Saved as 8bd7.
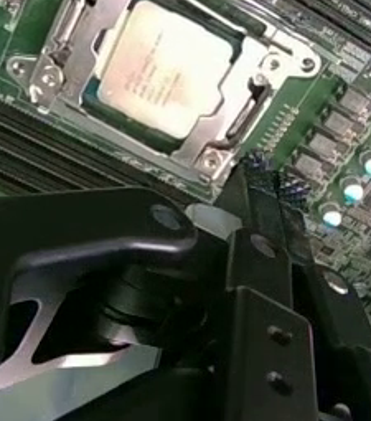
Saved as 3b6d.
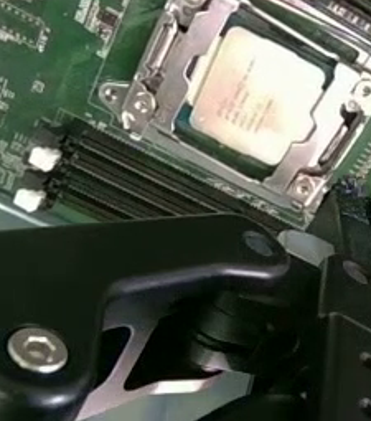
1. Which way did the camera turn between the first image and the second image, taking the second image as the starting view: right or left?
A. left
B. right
B.
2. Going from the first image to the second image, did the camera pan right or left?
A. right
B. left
B.
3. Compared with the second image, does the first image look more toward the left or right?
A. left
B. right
B.
